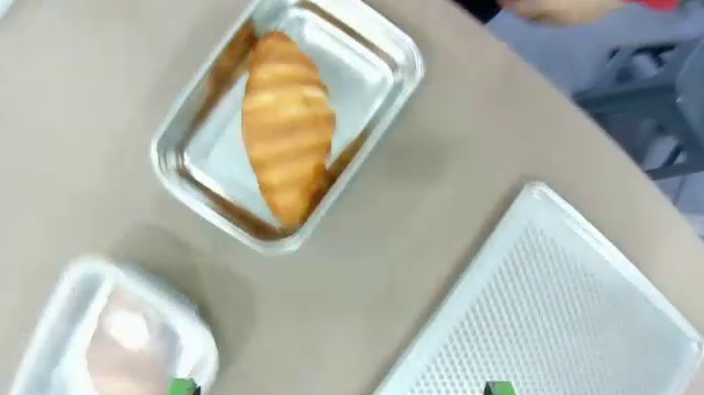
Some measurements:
the bread seen at column 289, row 121 width estimate: 6.4 cm
the bread seen at column 289, row 121 estimated length: 14.1 cm
camera range to the container seen at column 107, row 305: 37.8 cm
